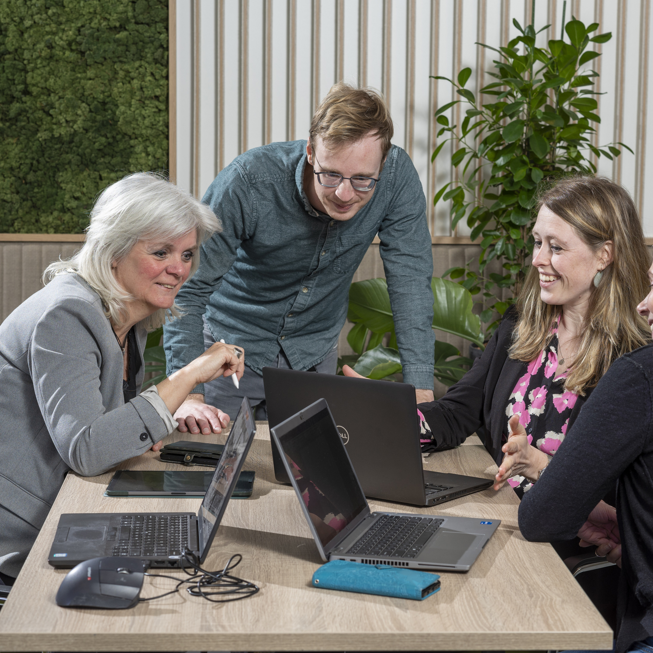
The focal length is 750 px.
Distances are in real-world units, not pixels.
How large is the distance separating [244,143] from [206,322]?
162 centimetres

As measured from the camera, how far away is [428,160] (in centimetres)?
391

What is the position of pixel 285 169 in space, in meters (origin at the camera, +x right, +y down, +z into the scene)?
(-0.12, -0.46, 2.20)

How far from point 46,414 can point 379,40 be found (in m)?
2.93

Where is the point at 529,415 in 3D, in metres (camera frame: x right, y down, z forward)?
(0.51, 0.22, 1.90)

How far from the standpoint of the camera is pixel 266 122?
3.82 metres

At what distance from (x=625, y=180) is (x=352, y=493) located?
322 centimetres

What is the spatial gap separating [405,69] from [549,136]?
82 cm

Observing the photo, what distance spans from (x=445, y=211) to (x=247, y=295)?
73.4 inches

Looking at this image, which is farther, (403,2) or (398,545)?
(403,2)

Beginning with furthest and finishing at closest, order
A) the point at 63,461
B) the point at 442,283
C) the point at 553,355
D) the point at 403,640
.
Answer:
the point at 442,283
the point at 553,355
the point at 63,461
the point at 403,640

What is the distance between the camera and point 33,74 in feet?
12.2

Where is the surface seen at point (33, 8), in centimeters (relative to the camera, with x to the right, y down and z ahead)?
(-145, -157, 370)

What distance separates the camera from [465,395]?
2035mm

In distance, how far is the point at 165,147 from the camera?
12.6ft

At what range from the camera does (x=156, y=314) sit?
6.27 ft

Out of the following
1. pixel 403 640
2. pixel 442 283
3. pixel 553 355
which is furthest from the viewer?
pixel 442 283

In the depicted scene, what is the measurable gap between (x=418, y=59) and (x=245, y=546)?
316 cm

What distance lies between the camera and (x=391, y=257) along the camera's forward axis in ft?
7.77

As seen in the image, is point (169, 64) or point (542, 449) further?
point (169, 64)

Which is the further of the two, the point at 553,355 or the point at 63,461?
the point at 553,355

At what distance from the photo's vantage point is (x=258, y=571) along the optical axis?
117 centimetres

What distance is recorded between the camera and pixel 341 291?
2.48m
